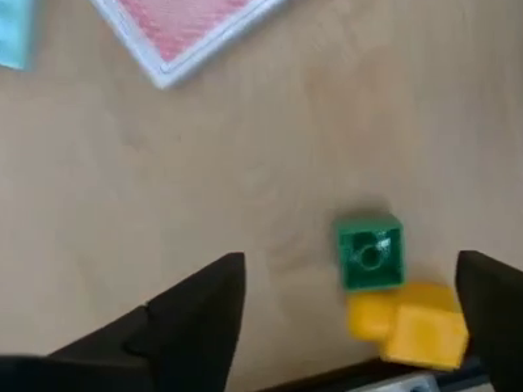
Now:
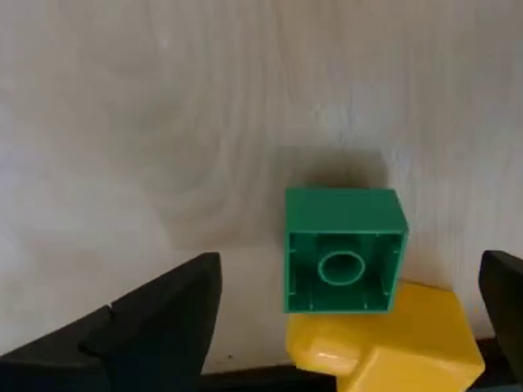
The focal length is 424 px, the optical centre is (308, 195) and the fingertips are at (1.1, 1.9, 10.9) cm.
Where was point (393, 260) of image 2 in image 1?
[399, 248]
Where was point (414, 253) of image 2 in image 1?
[418, 261]
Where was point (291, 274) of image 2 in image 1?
[345, 276]
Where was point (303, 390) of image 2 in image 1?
[362, 374]
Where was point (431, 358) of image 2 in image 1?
[435, 313]
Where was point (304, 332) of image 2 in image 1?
[356, 308]
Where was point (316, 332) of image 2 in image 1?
[363, 307]
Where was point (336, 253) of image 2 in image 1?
[366, 247]
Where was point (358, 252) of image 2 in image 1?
[378, 244]
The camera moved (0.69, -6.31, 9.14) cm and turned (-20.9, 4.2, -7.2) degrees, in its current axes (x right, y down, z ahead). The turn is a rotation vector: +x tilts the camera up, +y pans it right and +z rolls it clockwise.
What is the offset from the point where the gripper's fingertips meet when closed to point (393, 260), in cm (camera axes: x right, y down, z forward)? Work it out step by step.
In image 1: (399, 248)
Lens distortion: small
With the camera's turn undone = (399, 248) rotated by (20.9, -4.2, 7.2) degrees = (370, 101)
Parallax in y = 101 − 260 = -159 px
Pixels from centre = 101 − 195 = -94 px
Depth = (focal length × move down − pixels from centre × move ahead) / parallax = (424 × (-6.31) − (-94) × 9.14) / (-159) = (-2675.44 − (-859.16)) / (-159) = -1816.28 / (-159) = 11.4 cm
Right of the camera = (x − centre x) × depth / focal length = (393 − 308) × 11.4 / 424 = 2.3 cm
Down from the camera = (y − centre y) × depth / focal length = (260 − 195) × 11.4 / 424 = 1.7 cm
Offset = (right, down, depth) − fingertips = (2.3, 1.7, 11.4) − (1.1, 1.9, 10.9) = (1.2, -0.2, 0.5) cm
Between the fingers? yes
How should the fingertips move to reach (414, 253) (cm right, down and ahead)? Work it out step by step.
In image 1: (418, 261)
Lens distortion: small
With the camera's turn undone = (418, 261) rotated by (20.9, -4.2, 7.2) degrees = (386, 116)
Parallax in y = 116 − 253 = -137 px
Pixels from centre = 116 − 195 = -79 px
Depth = (focal length × move down − pixels from centre × move ahead) / parallax = (424 × (-6.31) − (-79) × 9.14) / (-137) = (-2675.44 − (-722.06)) / (-137) = -1953.38 / (-137) = 14.3 cm
Right of the camera = (x − centre x) × depth / focal length = (414 − 308) × 14.3 / 424 = 3.6 cm
Down from the camera = (y − centre y) × depth / focal length = (253 − 195) × 14.3 / 424 = 2.0 cm
Offset = (right, down, depth) − fingertips = (3.6, 2.0, 14.3) − (1.1, 1.9, 10.9) = (2.5, 0.1, 3.4) cm
Between the fingers? no
